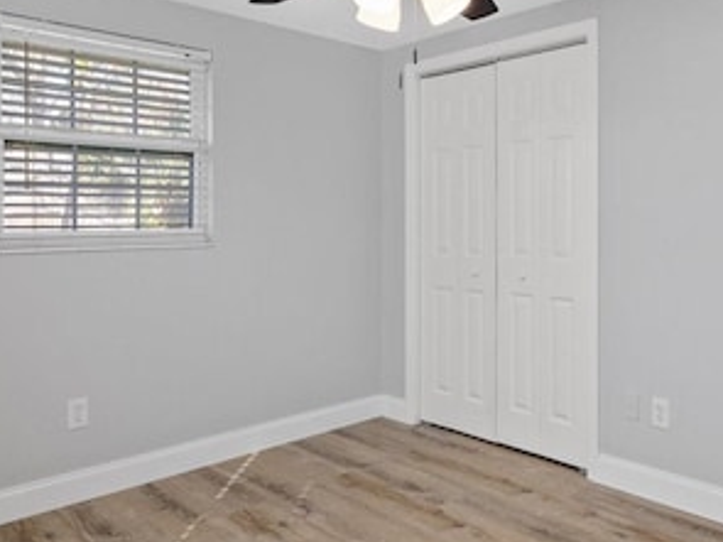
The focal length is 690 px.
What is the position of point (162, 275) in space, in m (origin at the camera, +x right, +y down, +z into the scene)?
(-0.94, 0.01, 3.59)

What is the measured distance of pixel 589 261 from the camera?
323cm

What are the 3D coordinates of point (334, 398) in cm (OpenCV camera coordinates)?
(-13, 75, 429)

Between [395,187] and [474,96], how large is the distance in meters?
0.81

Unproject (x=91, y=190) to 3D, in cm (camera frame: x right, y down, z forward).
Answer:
(-121, -39, 338)

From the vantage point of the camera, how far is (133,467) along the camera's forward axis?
11.6 ft

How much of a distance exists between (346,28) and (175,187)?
129 centimetres

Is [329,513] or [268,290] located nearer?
[329,513]

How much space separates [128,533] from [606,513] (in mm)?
1959

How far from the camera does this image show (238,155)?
377cm

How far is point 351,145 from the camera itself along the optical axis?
425 centimetres

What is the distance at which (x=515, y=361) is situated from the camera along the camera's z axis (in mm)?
3706

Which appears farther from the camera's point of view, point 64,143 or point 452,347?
point 452,347

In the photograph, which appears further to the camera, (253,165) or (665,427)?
(253,165)

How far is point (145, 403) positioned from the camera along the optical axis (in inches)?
141

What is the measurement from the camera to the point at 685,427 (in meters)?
2.88

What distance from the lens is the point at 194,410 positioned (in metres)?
3.74

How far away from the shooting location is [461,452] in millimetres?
3759

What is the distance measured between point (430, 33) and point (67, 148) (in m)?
1.99

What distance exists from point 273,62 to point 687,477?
9.64ft

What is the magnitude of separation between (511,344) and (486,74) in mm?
1498
